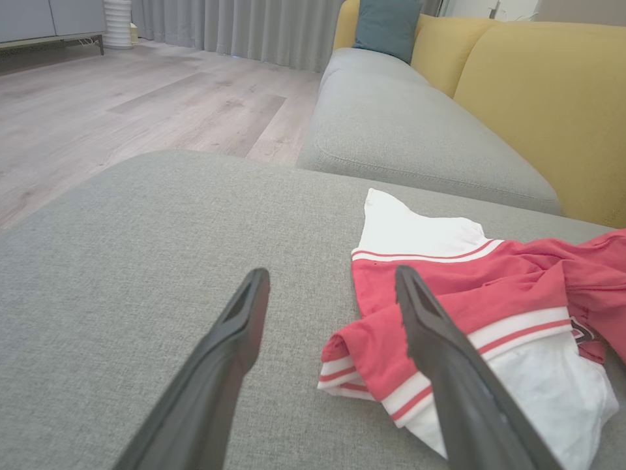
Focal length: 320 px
How much distance separates the camera from point (280,246)?
282 millimetres

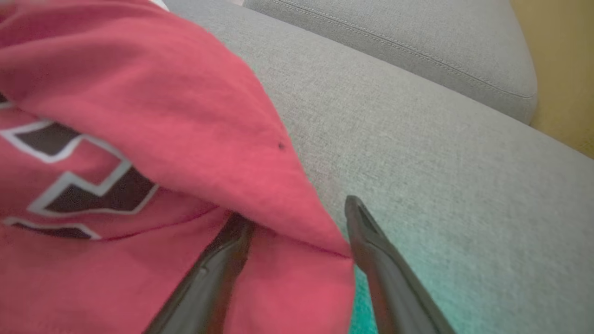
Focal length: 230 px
How much distance separates the camera from point (165,127)?
69 millimetres

